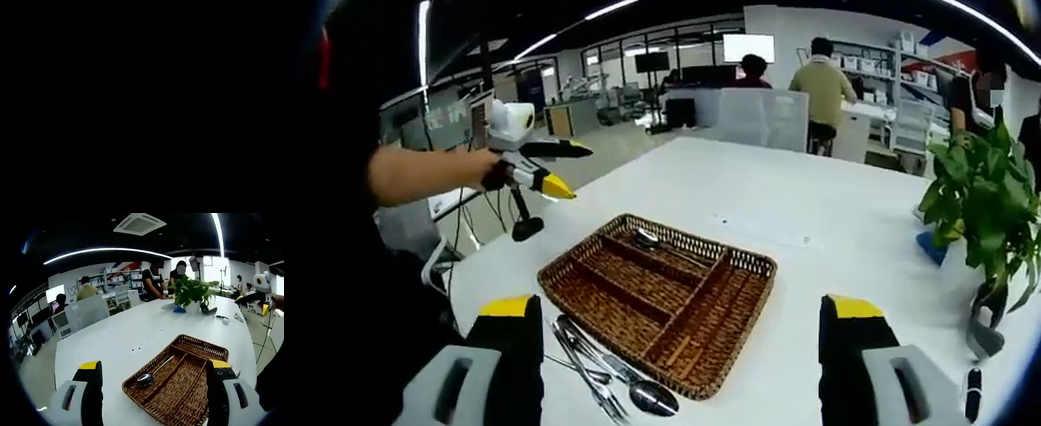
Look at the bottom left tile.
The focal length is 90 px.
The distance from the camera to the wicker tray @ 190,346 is 40.6 cm.
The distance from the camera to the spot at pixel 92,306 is 84.1 cm.
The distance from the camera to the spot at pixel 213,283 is 314.8 cm.
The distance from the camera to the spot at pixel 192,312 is 75.6 cm.
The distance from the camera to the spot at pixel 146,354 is 40.6 cm.
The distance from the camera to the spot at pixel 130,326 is 67.2 cm.
